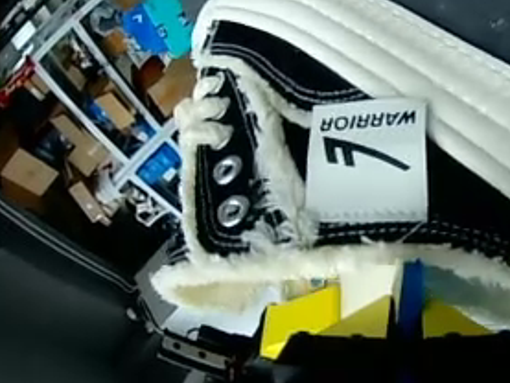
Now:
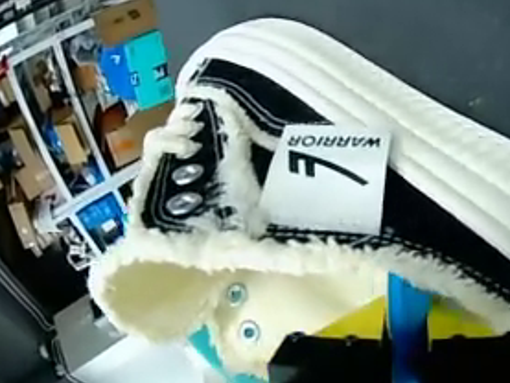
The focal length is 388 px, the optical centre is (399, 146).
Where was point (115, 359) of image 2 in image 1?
hidden
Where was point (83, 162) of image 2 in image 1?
[132, 123]
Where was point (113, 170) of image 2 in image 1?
[162, 120]
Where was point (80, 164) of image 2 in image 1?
[128, 126]
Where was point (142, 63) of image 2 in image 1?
[165, 14]
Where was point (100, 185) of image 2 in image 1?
[153, 138]
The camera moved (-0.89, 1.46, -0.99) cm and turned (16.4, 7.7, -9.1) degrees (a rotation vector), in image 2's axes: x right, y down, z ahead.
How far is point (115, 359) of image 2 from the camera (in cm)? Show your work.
Same point in image 1: hidden, so can't triangulate
Depth by eye ≈ 269.0 cm
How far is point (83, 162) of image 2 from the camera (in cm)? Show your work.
Same point in image 1: (132, 123)
Lens distortion: too large to triangulate
Depth by eye ≈ 225.4 cm
